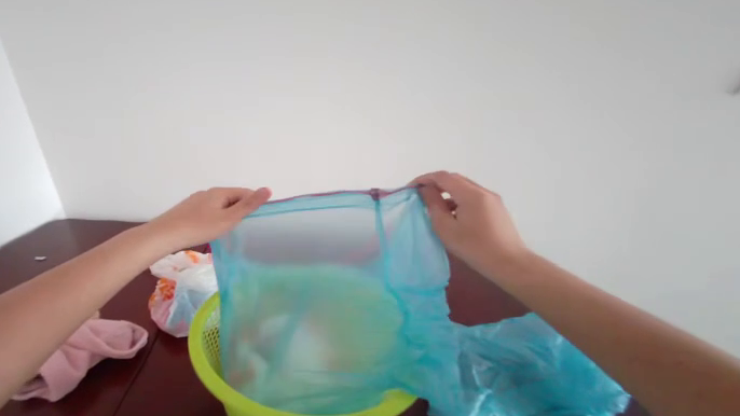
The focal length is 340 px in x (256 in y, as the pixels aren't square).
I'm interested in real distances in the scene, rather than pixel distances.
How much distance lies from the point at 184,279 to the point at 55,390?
0.861 feet

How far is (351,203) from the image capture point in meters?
0.417

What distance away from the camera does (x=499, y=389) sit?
56.6cm

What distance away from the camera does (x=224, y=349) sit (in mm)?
366

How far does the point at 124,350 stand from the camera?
436 mm

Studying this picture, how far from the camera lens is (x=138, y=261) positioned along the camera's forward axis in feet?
0.949

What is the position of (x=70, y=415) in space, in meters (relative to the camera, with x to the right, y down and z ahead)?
(-0.428, 0.407, 0.386)

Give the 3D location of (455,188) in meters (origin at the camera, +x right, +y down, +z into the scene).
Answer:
(0.085, -0.026, 0.387)

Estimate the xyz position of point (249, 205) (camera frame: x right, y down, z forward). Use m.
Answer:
(-0.136, -0.005, 0.361)

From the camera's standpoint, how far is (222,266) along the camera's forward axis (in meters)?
0.384

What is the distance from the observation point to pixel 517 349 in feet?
2.110

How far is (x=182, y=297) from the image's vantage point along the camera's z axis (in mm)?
521

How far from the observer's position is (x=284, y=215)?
0.406m
